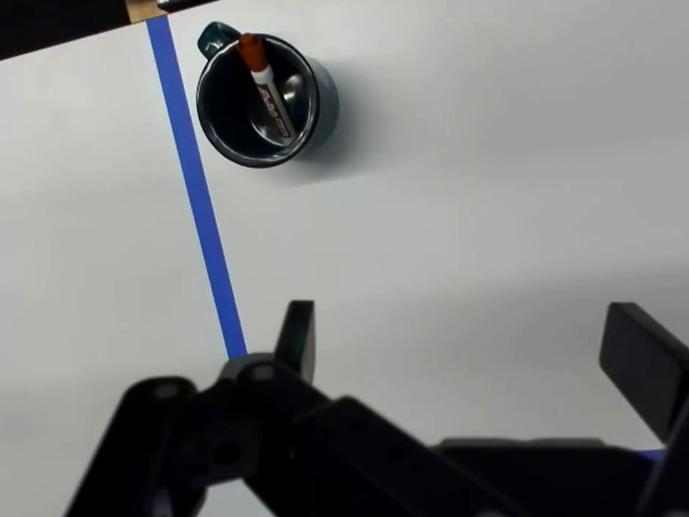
Operator: Is point 159,186 more in the foreground than point 447,81? Write 1 for yes and 0 for no.
Robot: 0
Operator: Estimate the distance between the camera and point 96,411.
Robot: 25.4 inches
Operator: which is deeper point 195,236 or point 599,101
Robot: point 195,236
Operator: Checking: how far is point 101,207 from point 447,81?
Robot: 15.0 inches
